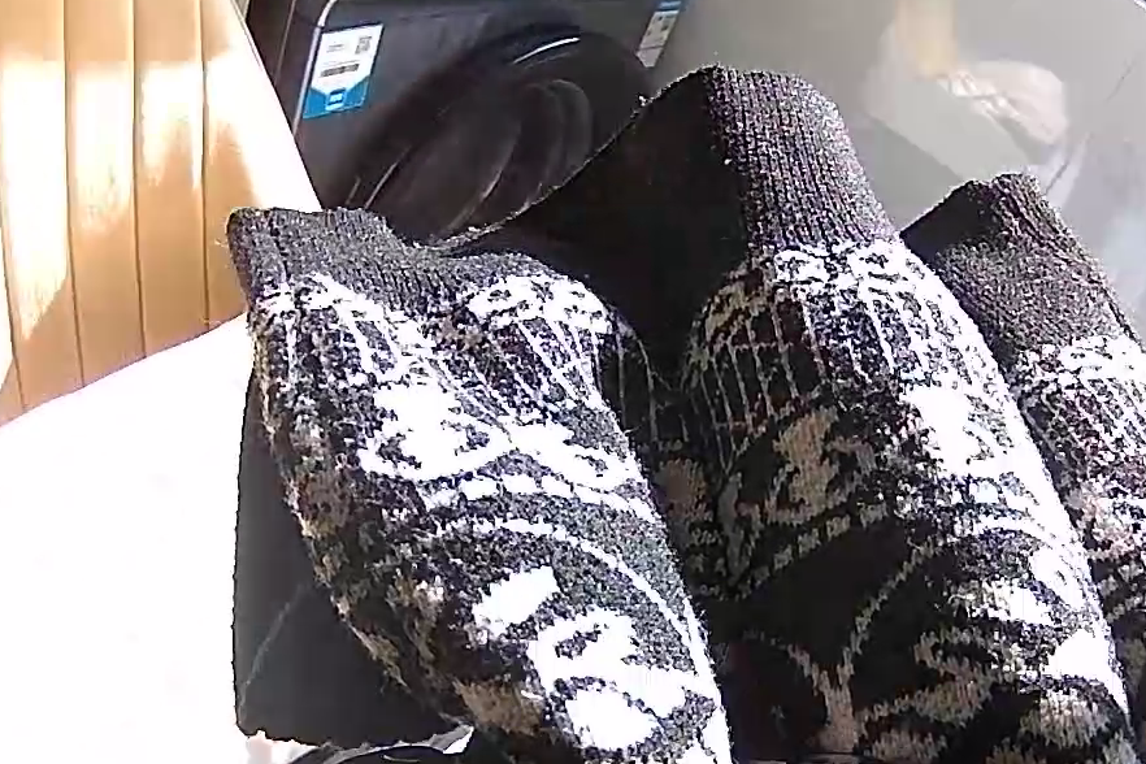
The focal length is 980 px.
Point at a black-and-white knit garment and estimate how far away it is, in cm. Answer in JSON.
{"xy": [477, 507], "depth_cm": 10.3}
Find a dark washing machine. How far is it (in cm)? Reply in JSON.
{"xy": [469, 3], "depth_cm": 77.7}
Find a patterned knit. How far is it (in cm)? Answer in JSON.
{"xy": [1133, 512], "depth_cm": 14.1}
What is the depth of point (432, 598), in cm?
9.7
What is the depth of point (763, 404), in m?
0.134
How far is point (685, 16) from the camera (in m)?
1.114
